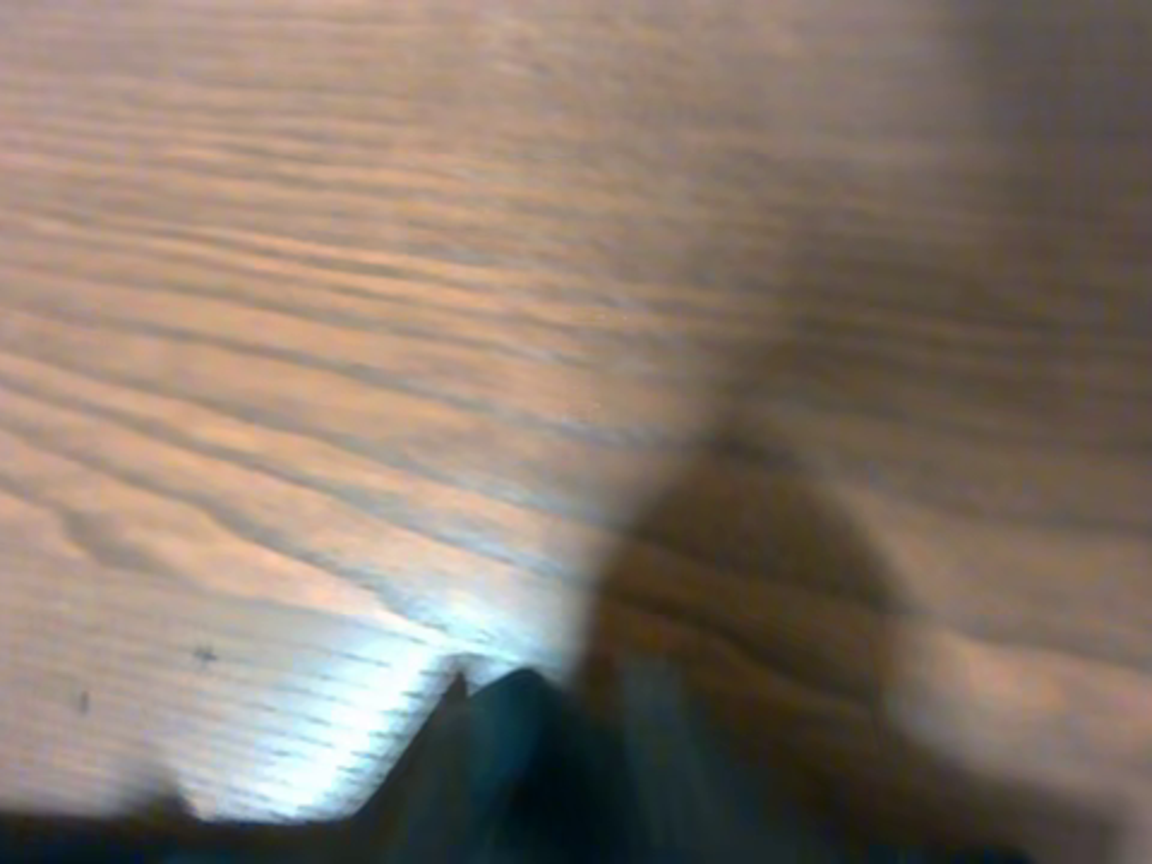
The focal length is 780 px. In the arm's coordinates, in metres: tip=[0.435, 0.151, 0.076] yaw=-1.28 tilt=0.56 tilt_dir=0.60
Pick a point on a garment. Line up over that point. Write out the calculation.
Garment: at (526, 783)
Going straight down, the gripper lands at: (626, 620)
Gap right in the picture ≈ -0.024 m
Gap up in the picture ≈ -0.038 m
Picture right, in the arm's axes = (cos(yaw), sin(yaw)) = (cos(-1.28), sin(-1.28)) = (0.287, -0.958)
Picture up, in the arm's axes = (-sin(yaw), cos(yaw)) = (0.958, 0.287)
Move = gap right × picture right + gap up × picture up = -0.024 × (0.287, -0.958) + (-0.038) × (0.958, 0.287) = (-0.043, 0.012) m
Goal = tip + move = (0.435, 0.151) + (-0.043, 0.012) = (0.392, 0.163) m
Length of the move = √((-0.043)² + 0.012²) = 0.045 m
Already lined up (within 0.02 m)? 0.045 ≥ 0.02, so no
